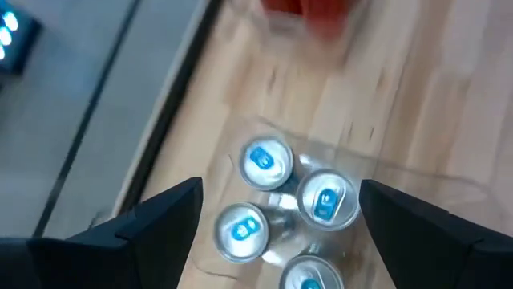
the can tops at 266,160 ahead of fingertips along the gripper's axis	11.9 cm
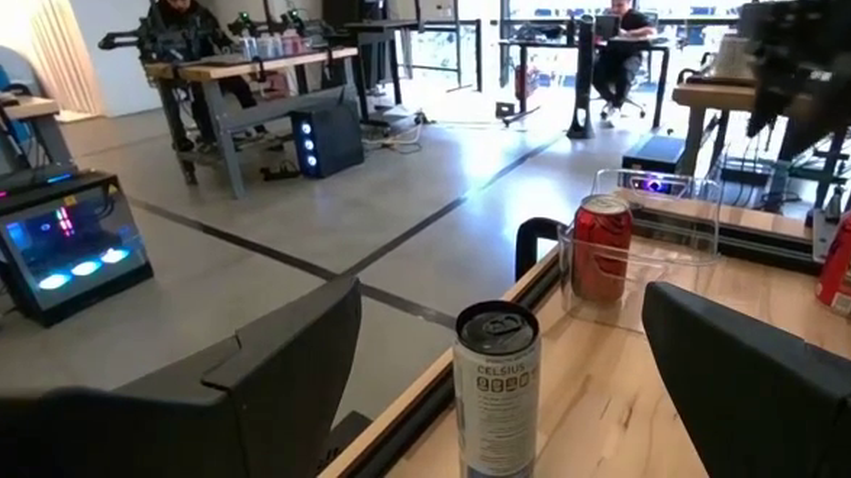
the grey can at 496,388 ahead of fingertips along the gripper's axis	13.7 cm
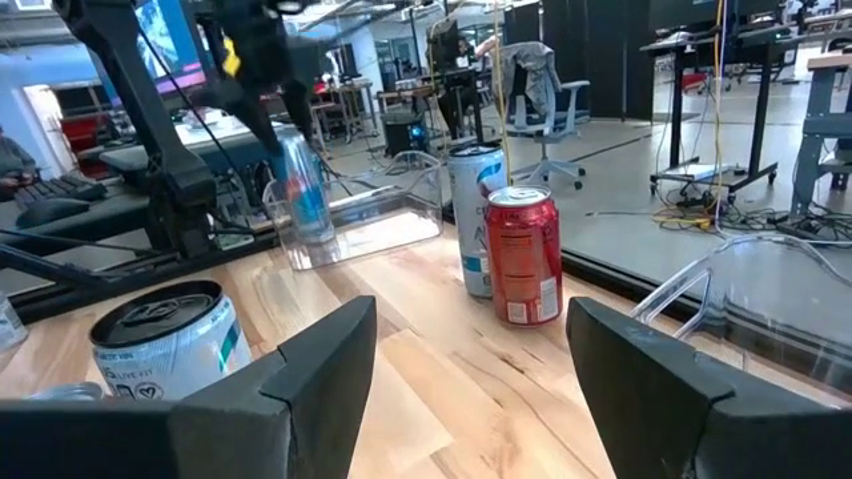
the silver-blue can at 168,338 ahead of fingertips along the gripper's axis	5.6 cm
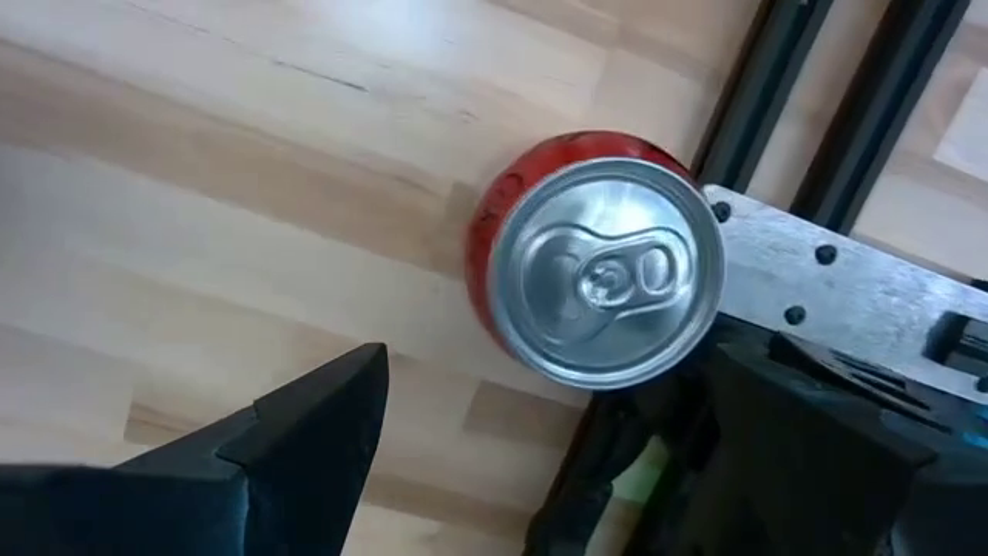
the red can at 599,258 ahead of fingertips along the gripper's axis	1.1 cm
